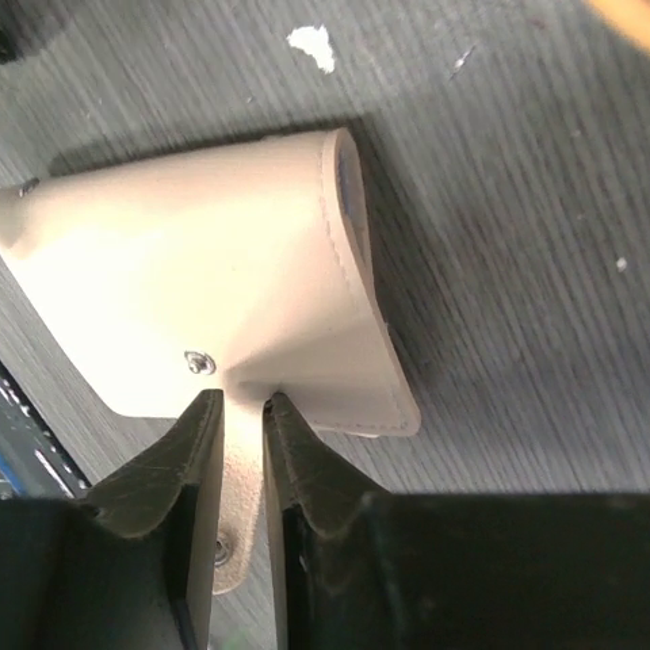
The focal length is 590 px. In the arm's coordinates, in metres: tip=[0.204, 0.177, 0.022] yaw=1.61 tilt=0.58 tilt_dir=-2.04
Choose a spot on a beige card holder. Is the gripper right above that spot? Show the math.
Beige card holder: at (188, 256)
Spot straight below the gripper: (244, 398)
Error right in the image ≈ -0.011 m
Error up in the image ≈ 0.039 m
Image right, in the arm's axes = (cos(yaw), sin(yaw)) = (cos(1.61), sin(1.61)) = (-0.039, 0.999)
Image up, in the arm's axes = (-sin(yaw), cos(yaw)) = (-0.999, -0.039)
Move = error right * image right + error up * image up = -0.011 * (-0.039, 0.999) + 0.039 * (-0.999, -0.039) = (-0.039, -0.013) m
Goal = tip + move = (0.204, 0.177) + (-0.039, -0.013) = (0.165, 0.164) m
Distance to move = sqrt((-0.039)^2 + (-0.013)^2) = 0.041 m
Lined up (within 0.02 m)? 0.041 >= 0.02, so no
